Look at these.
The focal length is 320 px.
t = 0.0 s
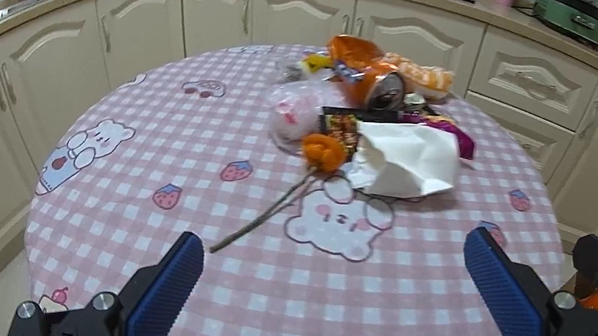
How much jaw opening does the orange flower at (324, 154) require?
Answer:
approx. 0.040 m
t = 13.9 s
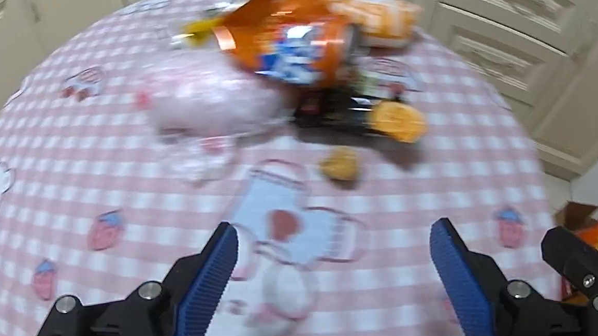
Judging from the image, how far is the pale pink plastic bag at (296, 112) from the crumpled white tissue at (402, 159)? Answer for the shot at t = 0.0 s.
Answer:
approx. 0.107 m
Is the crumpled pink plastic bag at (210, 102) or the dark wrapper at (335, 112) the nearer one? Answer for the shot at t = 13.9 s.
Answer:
the crumpled pink plastic bag
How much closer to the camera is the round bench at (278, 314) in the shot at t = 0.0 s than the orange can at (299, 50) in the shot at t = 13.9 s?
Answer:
0.033 m
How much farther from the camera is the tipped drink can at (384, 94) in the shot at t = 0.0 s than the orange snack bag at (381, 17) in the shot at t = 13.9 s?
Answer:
0.056 m
